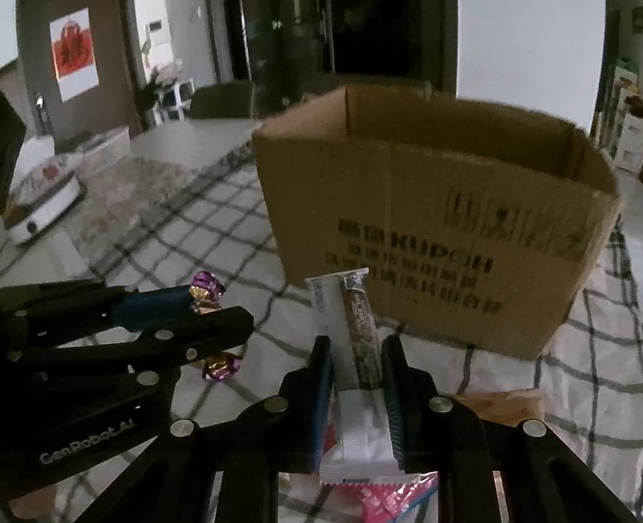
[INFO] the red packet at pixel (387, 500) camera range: 0.13 metres
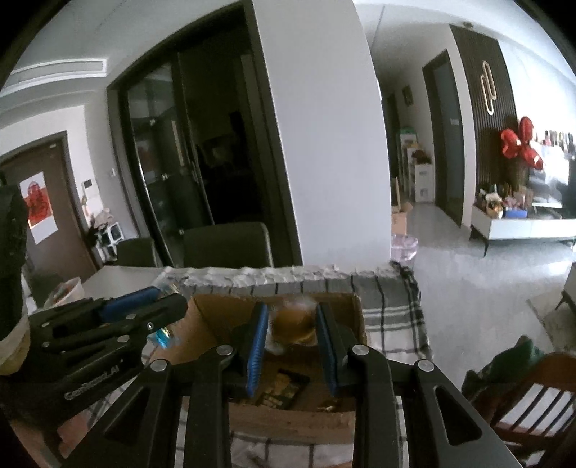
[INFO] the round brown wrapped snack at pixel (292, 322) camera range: 0.11 metres
